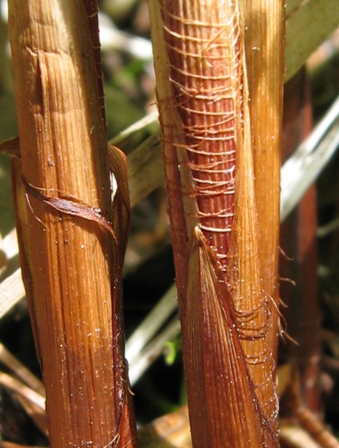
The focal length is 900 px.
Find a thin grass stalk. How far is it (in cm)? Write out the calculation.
Position in the image: (301, 254)
Endpoints: (296, 76), (312, 410)
Size in the image = √((312 − 296)² + (410 − 76)²) = 334 px
Actual size ≈ 3.8 cm
Depth = focal length × actual size / size in the image = 900 × 3.8 / 334 = 10.2 cm
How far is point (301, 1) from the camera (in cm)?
8.4
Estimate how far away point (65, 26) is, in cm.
6.7
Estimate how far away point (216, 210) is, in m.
0.07
